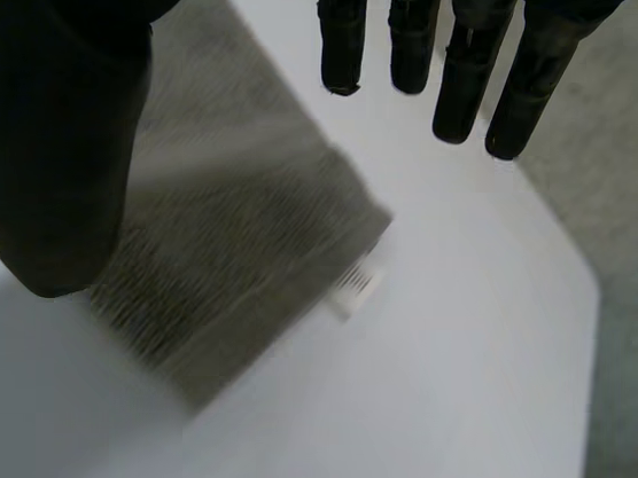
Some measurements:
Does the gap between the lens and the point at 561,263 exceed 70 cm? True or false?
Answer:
false
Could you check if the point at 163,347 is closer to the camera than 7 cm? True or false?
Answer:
false
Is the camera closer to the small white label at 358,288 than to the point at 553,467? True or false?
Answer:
true
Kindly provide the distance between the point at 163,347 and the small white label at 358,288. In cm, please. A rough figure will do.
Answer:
13 cm
